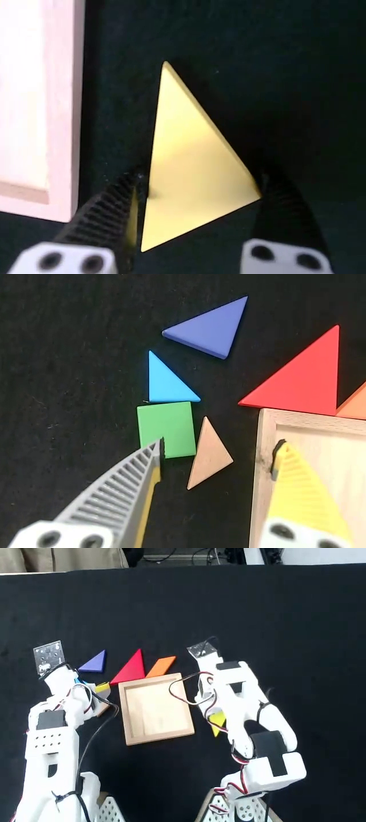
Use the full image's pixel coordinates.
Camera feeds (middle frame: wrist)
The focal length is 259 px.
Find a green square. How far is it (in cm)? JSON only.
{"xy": [165, 429], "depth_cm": 16.6}
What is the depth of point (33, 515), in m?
0.16
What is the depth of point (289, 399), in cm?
18.1
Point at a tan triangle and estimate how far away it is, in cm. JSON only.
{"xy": [209, 454], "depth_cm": 16.8}
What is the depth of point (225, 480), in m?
0.17
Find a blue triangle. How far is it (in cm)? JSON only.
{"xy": [165, 382], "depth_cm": 17.1}
